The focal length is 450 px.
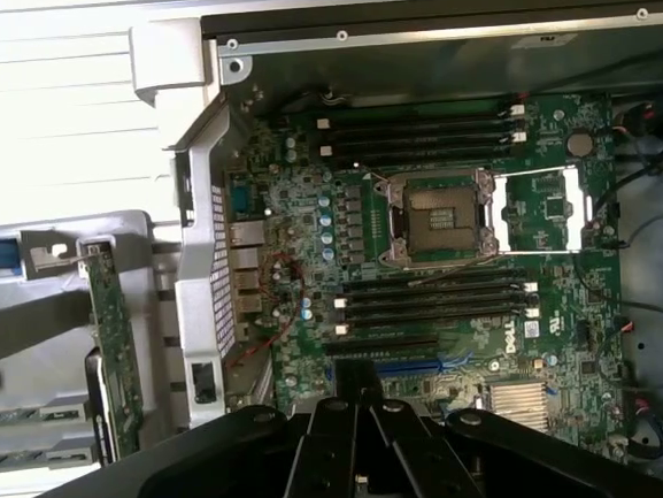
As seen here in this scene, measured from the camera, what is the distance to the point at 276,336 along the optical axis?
357 mm

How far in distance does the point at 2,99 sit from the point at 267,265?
0.262 meters

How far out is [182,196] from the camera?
0.219m

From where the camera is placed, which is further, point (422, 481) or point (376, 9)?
point (376, 9)

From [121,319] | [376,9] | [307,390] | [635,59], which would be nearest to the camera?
[376,9]

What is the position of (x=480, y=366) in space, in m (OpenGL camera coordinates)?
(0.120, -0.094, -0.363)

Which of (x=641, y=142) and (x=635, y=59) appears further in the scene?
(x=641, y=142)

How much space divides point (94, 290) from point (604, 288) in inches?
15.01

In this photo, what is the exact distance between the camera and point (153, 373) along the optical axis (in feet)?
1.229

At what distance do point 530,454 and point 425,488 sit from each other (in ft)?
0.094

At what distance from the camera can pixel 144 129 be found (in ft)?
1.216

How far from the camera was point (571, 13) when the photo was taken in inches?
8.19

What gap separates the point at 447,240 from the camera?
356 millimetres

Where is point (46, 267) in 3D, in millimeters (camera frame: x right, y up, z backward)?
(-225, -15, -348)

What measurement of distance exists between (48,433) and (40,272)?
140mm

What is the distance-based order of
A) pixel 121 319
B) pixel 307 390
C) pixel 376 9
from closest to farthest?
1. pixel 376 9
2. pixel 121 319
3. pixel 307 390

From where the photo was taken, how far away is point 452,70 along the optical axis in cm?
28.5

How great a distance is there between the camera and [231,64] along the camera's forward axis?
205mm

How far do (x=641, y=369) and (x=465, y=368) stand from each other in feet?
0.512

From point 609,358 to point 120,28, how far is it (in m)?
0.480

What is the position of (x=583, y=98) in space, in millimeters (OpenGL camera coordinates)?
(197, 118, -356)

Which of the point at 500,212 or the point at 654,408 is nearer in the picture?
the point at 500,212

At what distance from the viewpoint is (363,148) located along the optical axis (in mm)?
350
